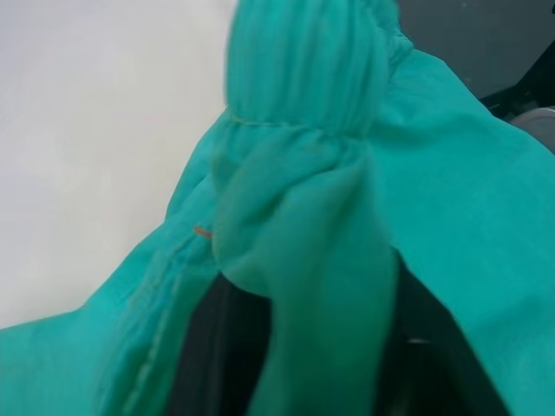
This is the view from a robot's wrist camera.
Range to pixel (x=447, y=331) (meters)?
0.064
